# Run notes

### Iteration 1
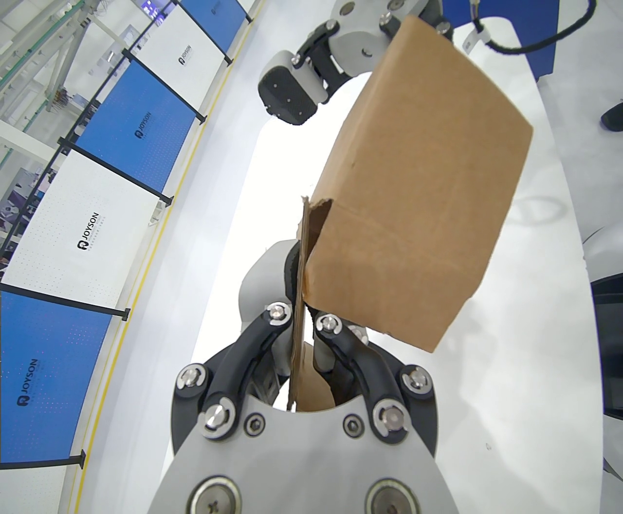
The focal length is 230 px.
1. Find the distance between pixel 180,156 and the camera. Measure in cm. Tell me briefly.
About 281 centimeters.
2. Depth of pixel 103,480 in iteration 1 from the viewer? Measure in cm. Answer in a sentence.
It's 156 centimeters away.

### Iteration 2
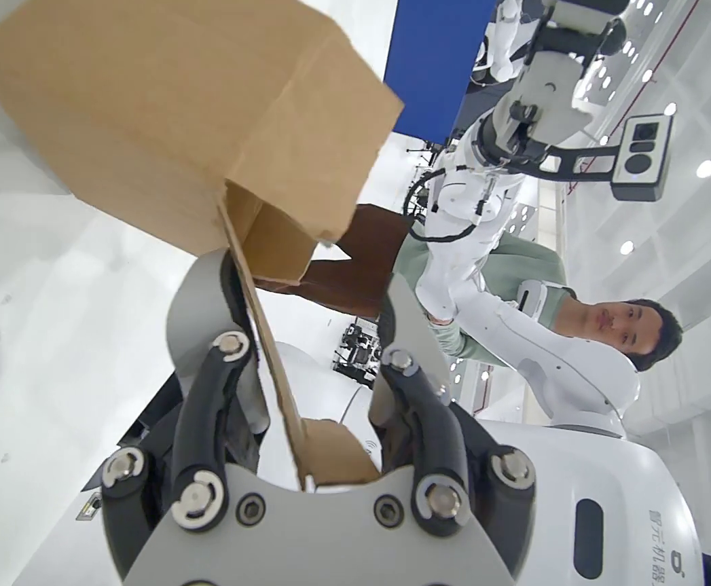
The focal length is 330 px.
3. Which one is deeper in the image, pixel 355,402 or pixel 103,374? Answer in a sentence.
It would be pixel 355,402.
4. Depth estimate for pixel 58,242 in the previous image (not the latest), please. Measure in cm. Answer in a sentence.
It's about 189 centimeters away.
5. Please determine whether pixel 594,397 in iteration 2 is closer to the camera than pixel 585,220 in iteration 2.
Yes.
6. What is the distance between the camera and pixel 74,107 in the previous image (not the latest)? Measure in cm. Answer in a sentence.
Pixel 74,107 in the previous image (not the latest) sits about 389 centimeters away.
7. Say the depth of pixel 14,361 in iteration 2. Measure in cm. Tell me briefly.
13 centimeters or so.
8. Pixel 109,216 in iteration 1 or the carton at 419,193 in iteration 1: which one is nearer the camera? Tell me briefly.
The carton at 419,193 in iteration 1, it seems.
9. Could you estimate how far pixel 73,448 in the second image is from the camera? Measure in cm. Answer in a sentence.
The camera is 19 centimeters from pixel 73,448 in the second image.
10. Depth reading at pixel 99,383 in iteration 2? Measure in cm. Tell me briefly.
Roughly 19 centimeters from the viewpoint.
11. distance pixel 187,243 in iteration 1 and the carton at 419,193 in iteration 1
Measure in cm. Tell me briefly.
Around 226 centimeters.
